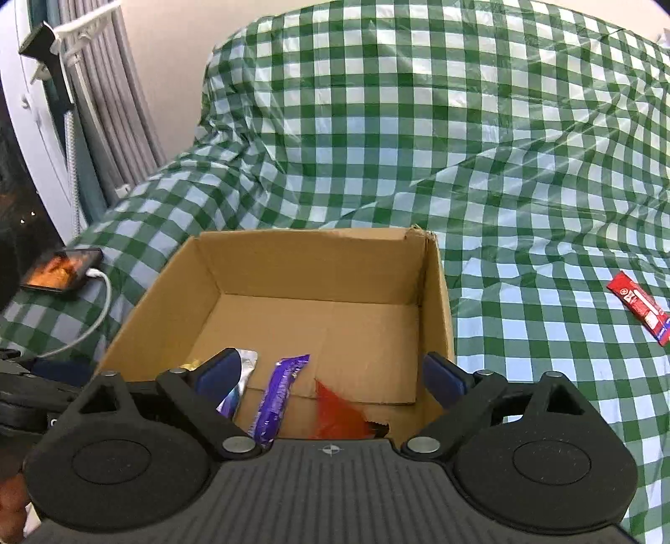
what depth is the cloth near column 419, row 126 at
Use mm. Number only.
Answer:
473
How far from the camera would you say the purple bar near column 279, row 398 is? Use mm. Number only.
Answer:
262
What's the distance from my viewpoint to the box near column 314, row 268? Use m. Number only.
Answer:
0.347
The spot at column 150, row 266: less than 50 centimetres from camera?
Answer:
Yes.
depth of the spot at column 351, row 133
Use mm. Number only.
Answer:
513
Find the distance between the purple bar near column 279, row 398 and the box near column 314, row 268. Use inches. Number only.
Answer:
5.8
